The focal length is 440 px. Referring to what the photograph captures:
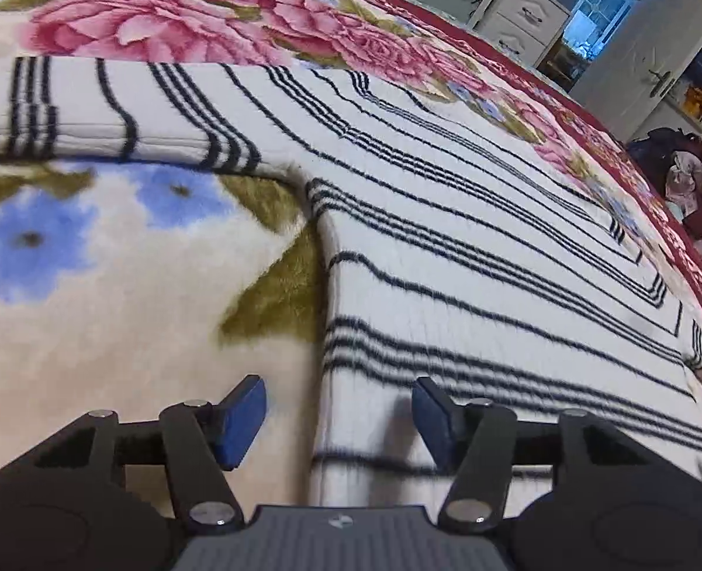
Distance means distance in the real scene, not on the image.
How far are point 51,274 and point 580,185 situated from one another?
632 millimetres

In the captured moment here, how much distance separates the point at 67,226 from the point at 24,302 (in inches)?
1.69

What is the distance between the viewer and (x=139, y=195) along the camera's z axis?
0.609 feet

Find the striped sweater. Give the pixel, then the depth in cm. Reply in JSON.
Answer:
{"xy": [464, 258], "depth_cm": 25.4}

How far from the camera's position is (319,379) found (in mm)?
168

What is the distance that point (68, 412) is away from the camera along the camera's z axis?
0.12 m

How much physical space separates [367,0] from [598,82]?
269.1 centimetres

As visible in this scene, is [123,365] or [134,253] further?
[134,253]

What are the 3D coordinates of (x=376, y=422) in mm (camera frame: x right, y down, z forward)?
(9, 50, 153)

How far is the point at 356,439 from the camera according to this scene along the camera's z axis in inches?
5.64

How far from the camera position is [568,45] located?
3298 mm

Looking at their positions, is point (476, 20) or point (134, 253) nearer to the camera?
point (134, 253)

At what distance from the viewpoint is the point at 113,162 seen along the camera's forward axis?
190 millimetres

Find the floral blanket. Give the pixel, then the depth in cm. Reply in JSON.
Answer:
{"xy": [55, 293], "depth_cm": 13.7}

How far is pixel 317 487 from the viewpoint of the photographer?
129mm

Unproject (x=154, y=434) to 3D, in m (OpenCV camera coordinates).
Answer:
(-0.045, 0.034, 0.088)

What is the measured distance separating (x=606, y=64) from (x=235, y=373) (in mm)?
3445

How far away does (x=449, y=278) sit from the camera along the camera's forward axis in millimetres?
233

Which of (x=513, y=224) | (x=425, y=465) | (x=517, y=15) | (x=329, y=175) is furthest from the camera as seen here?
(x=517, y=15)
